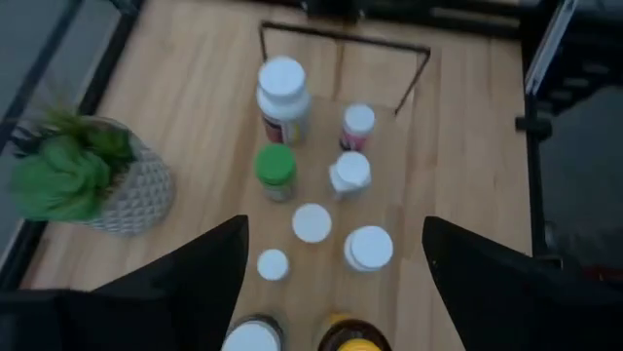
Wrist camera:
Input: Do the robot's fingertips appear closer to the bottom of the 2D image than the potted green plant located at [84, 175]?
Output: yes
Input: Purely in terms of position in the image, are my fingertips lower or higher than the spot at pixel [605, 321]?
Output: higher
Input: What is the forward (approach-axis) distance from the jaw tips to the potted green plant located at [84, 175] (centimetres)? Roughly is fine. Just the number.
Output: 22
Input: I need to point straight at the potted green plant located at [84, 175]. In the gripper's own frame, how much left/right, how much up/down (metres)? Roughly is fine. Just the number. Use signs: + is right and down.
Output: -0.26, 0.06
